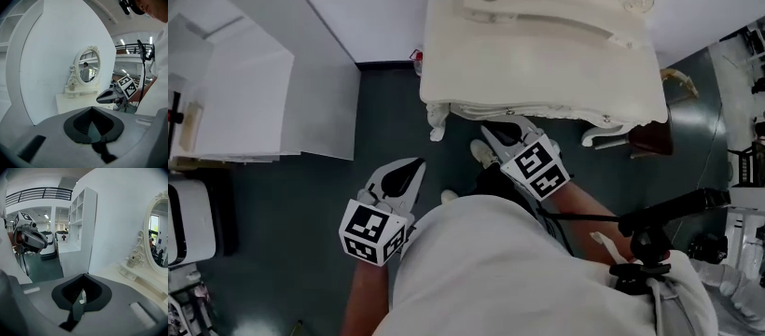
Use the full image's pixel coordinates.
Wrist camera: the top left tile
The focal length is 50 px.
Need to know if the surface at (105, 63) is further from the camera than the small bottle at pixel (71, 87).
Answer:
yes
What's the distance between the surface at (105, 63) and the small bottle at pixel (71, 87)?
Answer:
101.0cm
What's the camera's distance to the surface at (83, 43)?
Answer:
69.7cm
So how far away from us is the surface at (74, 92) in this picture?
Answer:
68.4cm
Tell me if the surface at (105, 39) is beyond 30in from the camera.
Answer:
yes
